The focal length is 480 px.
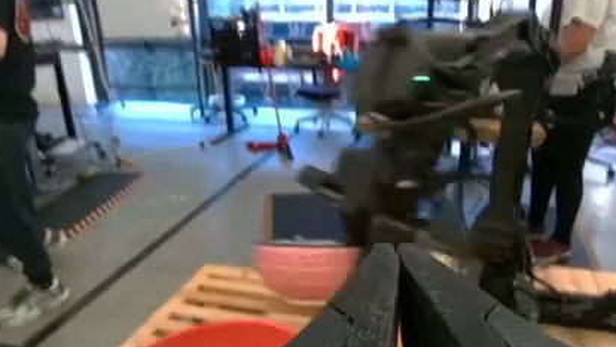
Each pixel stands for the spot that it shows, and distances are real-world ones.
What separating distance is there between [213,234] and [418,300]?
9.046 feet

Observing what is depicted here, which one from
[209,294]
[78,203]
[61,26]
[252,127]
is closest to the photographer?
[209,294]

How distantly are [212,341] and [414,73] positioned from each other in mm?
275

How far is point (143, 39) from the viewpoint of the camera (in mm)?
4917

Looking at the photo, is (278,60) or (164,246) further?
(278,60)

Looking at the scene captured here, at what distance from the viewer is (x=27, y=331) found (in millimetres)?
2044

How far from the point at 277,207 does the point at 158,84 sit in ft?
8.72

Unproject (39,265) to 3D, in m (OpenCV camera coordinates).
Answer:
(-1.146, 0.397, 2.156)

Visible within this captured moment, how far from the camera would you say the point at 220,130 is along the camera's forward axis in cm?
476.8

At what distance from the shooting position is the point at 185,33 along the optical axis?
15.784 feet

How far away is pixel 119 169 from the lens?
387.5 centimetres

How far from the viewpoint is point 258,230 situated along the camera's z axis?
9.176ft

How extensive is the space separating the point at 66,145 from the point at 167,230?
1499 mm

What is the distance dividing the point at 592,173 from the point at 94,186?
12.035 feet

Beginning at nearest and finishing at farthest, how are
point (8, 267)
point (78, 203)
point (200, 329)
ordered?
1. point (200, 329)
2. point (8, 267)
3. point (78, 203)

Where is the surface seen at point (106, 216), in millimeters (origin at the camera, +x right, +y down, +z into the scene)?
(-1224, 265, 3053)

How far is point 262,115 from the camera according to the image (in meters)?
4.71

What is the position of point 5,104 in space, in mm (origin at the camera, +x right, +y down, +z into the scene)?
(-1112, -252, 1875)

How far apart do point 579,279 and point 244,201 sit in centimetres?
252.4

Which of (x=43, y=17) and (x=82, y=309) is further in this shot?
(x=43, y=17)

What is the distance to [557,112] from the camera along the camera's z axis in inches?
81.47

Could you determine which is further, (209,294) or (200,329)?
(209,294)

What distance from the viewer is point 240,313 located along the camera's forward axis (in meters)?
0.54
